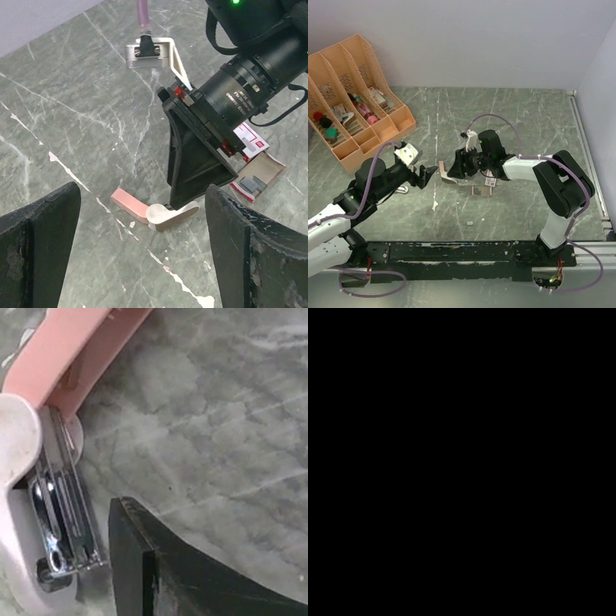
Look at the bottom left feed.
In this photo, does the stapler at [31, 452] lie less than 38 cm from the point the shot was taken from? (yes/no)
Yes
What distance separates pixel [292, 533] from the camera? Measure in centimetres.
Pixel [292, 533] sits about 15.9 cm away.
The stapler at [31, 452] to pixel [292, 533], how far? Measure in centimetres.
~7.3 cm
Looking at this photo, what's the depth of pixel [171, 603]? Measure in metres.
I'd estimate 0.079 m.
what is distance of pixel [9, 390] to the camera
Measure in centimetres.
I'd say 16.4 cm.
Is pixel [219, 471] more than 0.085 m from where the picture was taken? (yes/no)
Yes
